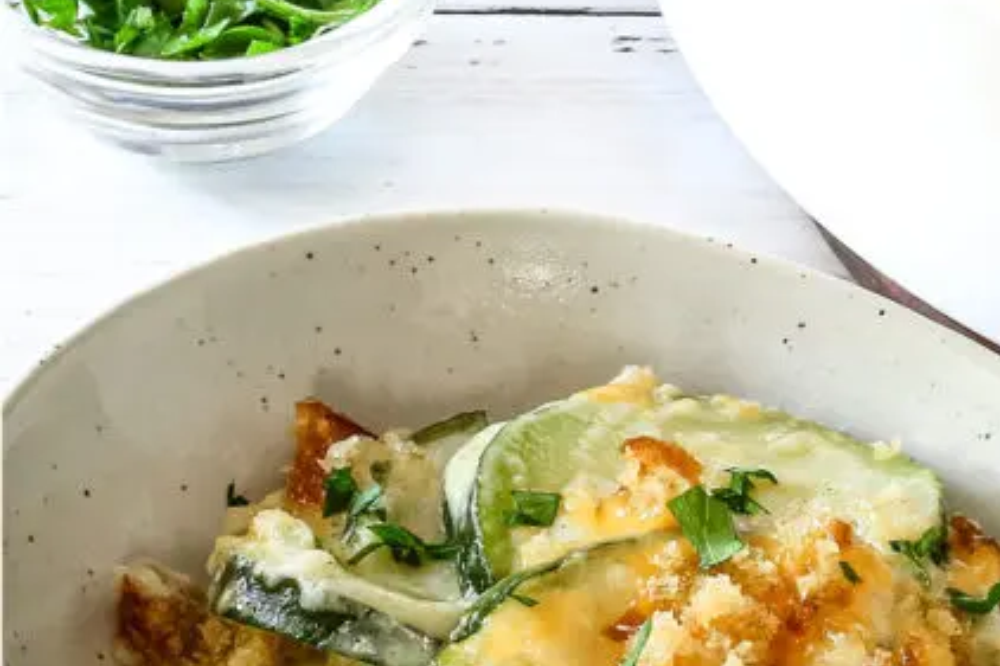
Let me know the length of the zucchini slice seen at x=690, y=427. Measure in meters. 0.056 m
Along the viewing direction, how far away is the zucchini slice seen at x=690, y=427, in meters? 0.393 m
